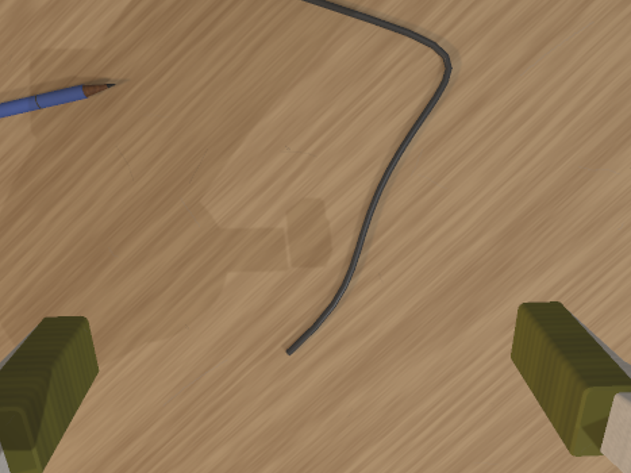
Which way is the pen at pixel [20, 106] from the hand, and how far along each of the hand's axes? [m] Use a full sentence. Measured from the fingertips in the gripper frame, the pen at pixel [20, 106] lies 0.158 m to the left, 0.024 m up and 0.199 m forward.
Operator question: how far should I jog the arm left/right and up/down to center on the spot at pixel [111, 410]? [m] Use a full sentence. Before approaching the spot at pixel [111, 410], the arm must first move 0.118 m to the left and 0.152 m down.
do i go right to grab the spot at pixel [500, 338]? yes
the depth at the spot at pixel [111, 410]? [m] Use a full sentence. From the lens, the spot at pixel [111, 410] is about 0.318 m away.
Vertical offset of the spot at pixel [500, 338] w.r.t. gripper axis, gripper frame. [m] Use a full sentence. Aligning the fingers with the spot at pixel [500, 338], as seen in the wrist camera, takes a vertical move of 0.108 m down.
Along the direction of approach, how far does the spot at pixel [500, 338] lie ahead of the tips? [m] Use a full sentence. The approach-axis offset between the TCP and the spot at pixel [500, 338] is 0.155 m.
